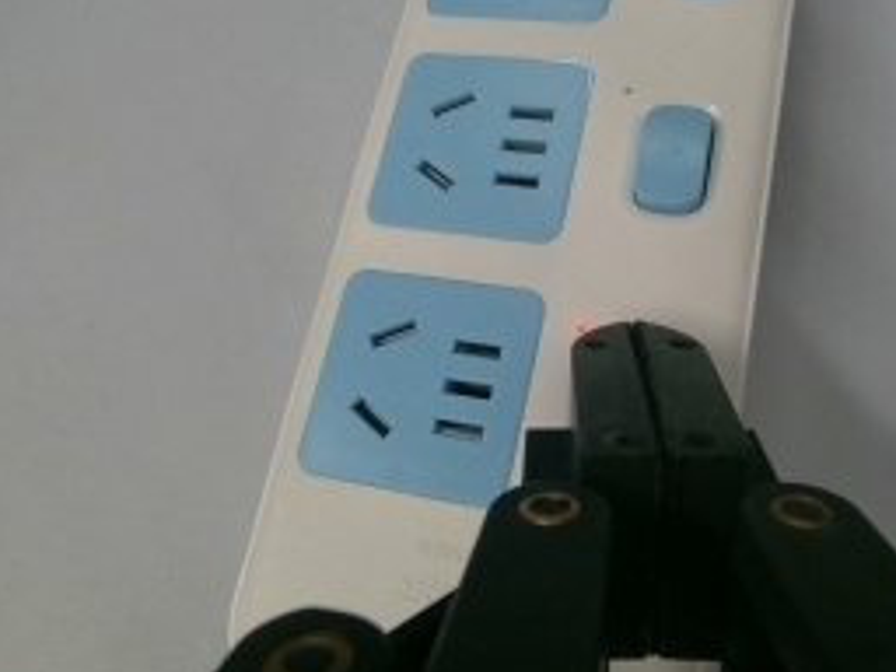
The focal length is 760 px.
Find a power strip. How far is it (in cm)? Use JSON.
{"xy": [558, 201], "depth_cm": 12.3}
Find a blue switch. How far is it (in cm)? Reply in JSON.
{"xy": [673, 169], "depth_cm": 12.0}
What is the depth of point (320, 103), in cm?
17.6
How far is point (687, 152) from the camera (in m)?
0.121
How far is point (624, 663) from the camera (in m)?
0.089
